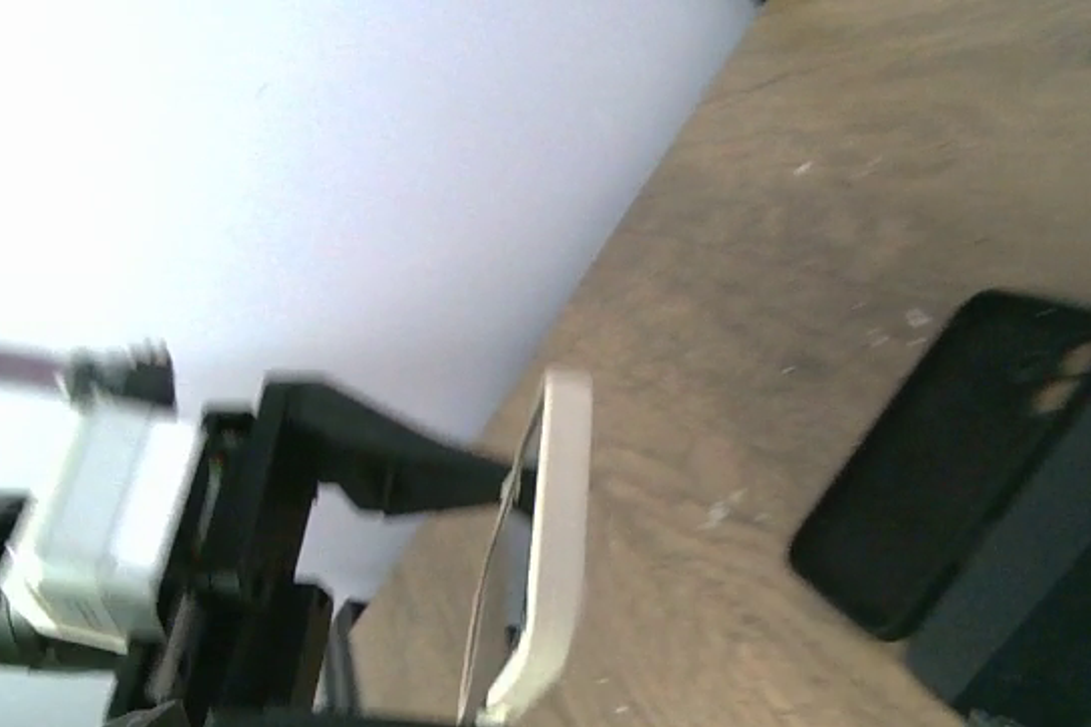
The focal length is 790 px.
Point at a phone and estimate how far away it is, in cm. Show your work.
Position in the image: (1015, 360)
Edge pixels: (835, 604), (1062, 302)
Apparent span = √((1062 - 835)² + (604 - 302)²) = 378 px
True span ≈ 15.3 cm
Distance = focal length · true span / apparent span = 790 · 15.3 / 378 = 32.0 cm
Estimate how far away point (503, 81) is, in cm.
68.6
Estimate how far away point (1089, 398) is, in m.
0.285
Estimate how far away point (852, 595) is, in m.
0.330
